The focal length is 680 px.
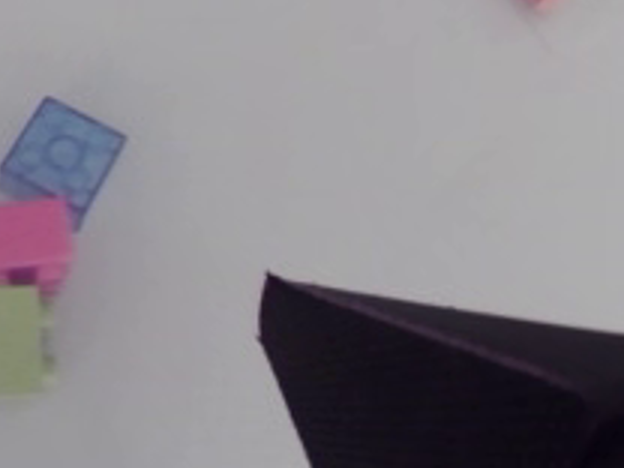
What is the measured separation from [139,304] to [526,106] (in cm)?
21.2

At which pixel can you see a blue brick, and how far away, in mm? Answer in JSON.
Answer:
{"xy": [61, 154], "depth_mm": 206}

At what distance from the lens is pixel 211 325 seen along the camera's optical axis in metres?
0.23

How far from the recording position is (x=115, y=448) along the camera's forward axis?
20.4 centimetres

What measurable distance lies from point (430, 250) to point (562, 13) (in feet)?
0.61

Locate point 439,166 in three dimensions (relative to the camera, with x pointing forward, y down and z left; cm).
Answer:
(29.0, -2.7, -5.6)

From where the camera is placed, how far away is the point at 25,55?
22.9 centimetres

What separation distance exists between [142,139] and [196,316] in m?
0.07

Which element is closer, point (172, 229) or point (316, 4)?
point (172, 229)

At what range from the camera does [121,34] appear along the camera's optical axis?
0.25 metres

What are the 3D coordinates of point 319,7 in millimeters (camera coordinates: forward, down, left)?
(293, -98, -6)

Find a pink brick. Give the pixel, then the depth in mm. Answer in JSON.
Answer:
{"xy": [13, 241], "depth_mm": 180}

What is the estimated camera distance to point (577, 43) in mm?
363

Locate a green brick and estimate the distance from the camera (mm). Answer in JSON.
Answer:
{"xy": [10, 343], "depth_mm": 172}

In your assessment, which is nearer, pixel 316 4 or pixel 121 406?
pixel 121 406

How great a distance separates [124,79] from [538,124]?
20.2cm

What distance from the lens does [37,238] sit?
18.3 cm

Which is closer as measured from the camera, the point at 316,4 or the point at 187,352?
the point at 187,352

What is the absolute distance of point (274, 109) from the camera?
26.6cm

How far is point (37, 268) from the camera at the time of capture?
183mm
